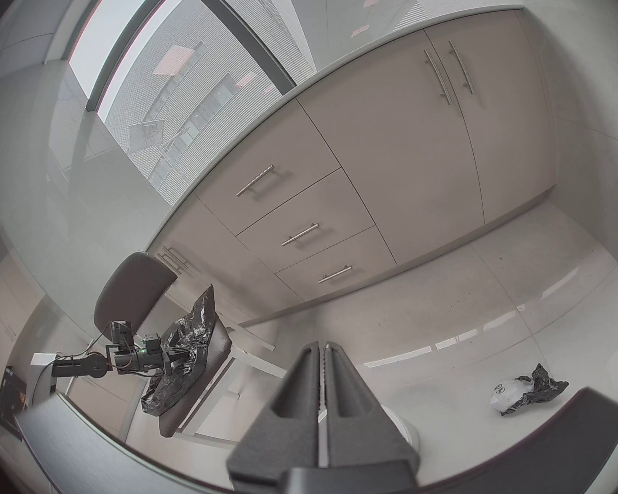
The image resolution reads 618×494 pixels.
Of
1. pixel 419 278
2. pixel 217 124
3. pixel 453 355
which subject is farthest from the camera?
pixel 217 124

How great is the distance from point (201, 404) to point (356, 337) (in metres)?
0.590

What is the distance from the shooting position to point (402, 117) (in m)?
0.391

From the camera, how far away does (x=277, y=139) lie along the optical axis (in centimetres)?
46.5

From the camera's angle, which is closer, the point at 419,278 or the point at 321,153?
the point at 321,153

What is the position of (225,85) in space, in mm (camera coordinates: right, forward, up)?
(-433, 746, 809)

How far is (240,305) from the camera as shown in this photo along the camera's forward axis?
3.200 ft

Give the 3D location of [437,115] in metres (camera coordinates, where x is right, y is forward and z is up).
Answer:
(0.327, 0.369, 0.338)

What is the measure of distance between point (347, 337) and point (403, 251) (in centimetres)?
41.5

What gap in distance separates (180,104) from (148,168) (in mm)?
573

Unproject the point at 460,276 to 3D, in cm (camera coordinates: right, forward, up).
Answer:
(57.5, 60.4, -11.3)

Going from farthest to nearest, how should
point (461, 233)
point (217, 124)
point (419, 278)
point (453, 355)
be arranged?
point (217, 124), point (419, 278), point (461, 233), point (453, 355)

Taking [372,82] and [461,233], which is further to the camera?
[461,233]

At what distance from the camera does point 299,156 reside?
48.7cm

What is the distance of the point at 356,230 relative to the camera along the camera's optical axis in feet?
2.039

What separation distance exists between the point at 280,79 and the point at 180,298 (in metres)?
1.275

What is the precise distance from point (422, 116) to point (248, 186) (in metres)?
0.514

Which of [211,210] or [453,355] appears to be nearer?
[453,355]

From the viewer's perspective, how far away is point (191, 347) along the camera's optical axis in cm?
44.9

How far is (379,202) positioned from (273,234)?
0.366 metres

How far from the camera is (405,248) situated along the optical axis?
644 millimetres

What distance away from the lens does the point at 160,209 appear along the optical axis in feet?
3.920

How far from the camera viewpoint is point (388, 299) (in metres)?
0.753
